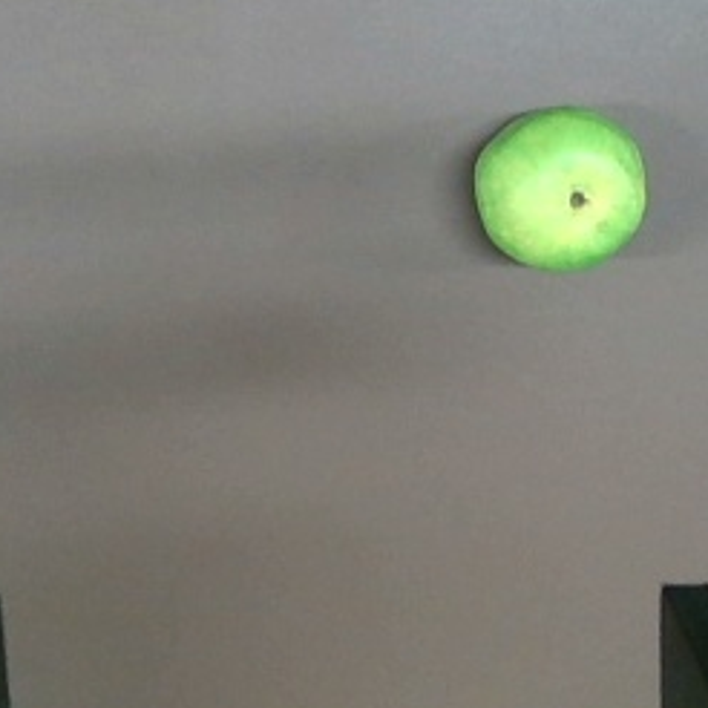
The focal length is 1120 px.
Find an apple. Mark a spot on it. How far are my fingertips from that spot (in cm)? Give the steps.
Where the fingertips would meet: pixel (333, 608), depth ~ 16.4 cm
Apple: pixel (562, 197), depth ~ 49.0 cm
Ahead = object depth - fingertip depth = 49.0 - 16.4 = 32.6 cm
Right of the fingertips ~ 7.9 cm
Down from the fingertips ~ -6.2 cm
Total distance = sqrt(ahead**2 + right**2 + down**2) = sqrt(32.6**2 + 7.9**2 + (-6.2)**2) = 34.1 cm
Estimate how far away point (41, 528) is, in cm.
60.1
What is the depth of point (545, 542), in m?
0.59
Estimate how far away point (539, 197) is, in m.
0.49
